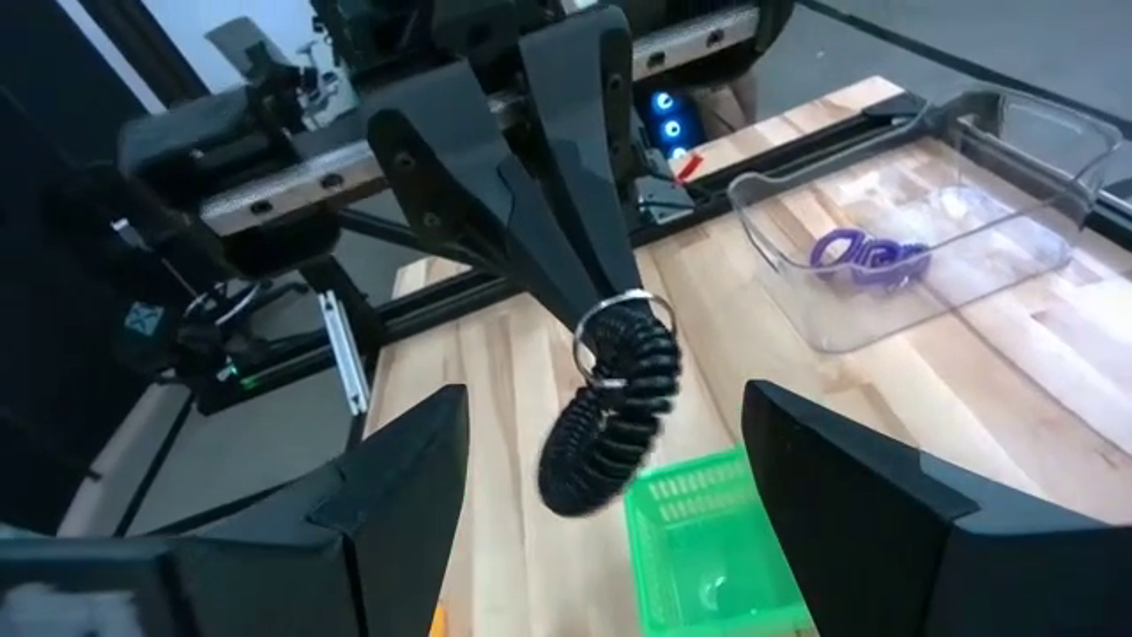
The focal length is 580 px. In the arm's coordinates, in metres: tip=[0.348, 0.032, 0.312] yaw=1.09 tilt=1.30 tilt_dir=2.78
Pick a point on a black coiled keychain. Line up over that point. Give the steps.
Black coiled keychain: at (607, 425)
Going straight down, the gripper lands at: (639, 449)
Offset right in the picture ~ -0.005 m
Offset up in the picture ~ 0.006 m
Picture right, in the arm's axes = (cos(yaw), sin(yaw)) = (cos(1.09), sin(1.09)) = (0.462, 0.887)
Picture up, in the arm's axes = (-sin(yaw), cos(yaw)) = (-0.887, 0.462)
Move = offset right * picture right + offset up * picture up = -0.005 * (0.462, 0.887) + 0.006 * (-0.887, 0.462) = (-0.008, -0.002) m
New position = tip + move = (0.348, 0.032) + (-0.008, -0.002) = (0.340, 0.030) m
Distance to move = sqrt((-0.008)**2 + (-0.002)**2) = 0.008 m
Lined up before the move (within 0.02 m)? 0.008 < 0.02, so yes
